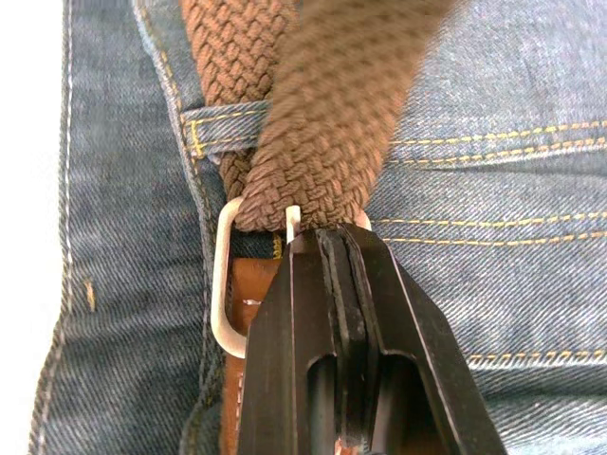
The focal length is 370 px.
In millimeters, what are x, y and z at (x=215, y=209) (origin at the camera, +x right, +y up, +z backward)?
(-24, 3, -102)

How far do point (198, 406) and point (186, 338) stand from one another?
0.016 m

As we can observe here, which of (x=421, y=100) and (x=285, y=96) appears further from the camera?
(x=421, y=100)

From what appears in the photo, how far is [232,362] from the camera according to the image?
84mm

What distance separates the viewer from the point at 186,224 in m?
0.103

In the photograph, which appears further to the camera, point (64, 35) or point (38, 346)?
point (64, 35)

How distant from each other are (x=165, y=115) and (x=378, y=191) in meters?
0.068

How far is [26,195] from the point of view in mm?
105

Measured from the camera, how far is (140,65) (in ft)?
0.384

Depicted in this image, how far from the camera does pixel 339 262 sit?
0.073m

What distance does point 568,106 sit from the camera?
0.396ft

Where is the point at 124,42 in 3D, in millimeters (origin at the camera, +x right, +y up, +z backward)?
(-57, 58, -120)

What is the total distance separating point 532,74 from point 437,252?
2.96 inches

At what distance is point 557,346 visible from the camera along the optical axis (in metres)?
0.094

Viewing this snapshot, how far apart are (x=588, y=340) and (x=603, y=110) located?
7.7 cm

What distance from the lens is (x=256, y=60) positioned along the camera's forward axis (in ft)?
0.322
